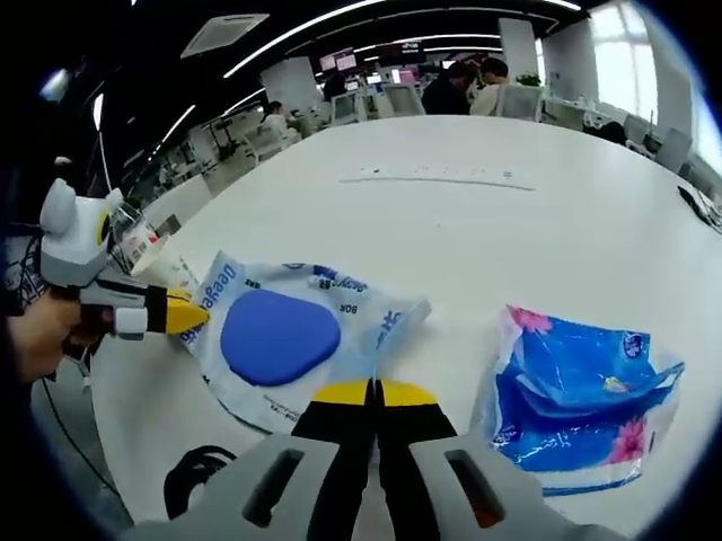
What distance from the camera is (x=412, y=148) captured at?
0.423m

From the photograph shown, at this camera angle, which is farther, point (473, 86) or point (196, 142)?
point (196, 142)

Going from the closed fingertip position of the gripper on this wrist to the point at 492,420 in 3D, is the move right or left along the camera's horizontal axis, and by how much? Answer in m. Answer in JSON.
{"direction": "right", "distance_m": 0.041}

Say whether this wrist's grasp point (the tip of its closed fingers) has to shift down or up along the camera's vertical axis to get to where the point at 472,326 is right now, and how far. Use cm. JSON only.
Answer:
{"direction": "up", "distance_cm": 2.2}

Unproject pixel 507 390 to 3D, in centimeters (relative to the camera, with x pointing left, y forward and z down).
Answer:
(-5.7, 7.9, 4.9)

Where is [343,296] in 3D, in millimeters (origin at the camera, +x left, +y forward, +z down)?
(20, 173, 16)

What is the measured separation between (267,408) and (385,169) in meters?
0.357

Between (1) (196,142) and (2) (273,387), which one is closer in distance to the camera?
(2) (273,387)

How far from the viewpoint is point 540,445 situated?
0.072 metres

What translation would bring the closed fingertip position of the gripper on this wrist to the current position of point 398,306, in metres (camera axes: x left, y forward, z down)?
(-0.006, 0.024, -0.035)

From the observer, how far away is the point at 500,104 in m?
1.194

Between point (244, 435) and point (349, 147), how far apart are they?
59.7 centimetres

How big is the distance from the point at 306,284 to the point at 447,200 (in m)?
0.181

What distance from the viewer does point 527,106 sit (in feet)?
3.865

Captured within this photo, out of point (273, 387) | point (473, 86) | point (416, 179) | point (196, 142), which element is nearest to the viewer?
point (273, 387)

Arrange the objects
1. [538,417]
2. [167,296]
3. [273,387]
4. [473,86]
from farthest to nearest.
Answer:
[473,86], [167,296], [273,387], [538,417]

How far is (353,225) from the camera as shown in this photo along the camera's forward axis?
0.256 m

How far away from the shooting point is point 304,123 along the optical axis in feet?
8.954

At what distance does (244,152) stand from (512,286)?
5.586m

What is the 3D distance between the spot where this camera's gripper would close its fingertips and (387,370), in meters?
0.009

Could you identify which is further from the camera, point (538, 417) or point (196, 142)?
point (196, 142)

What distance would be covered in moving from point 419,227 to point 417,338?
121 mm

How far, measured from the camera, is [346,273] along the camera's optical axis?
204mm

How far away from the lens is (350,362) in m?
0.138

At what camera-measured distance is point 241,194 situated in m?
0.483

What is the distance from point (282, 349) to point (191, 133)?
19.689 ft

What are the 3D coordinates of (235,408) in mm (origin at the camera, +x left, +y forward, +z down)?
(94, 126, 93)
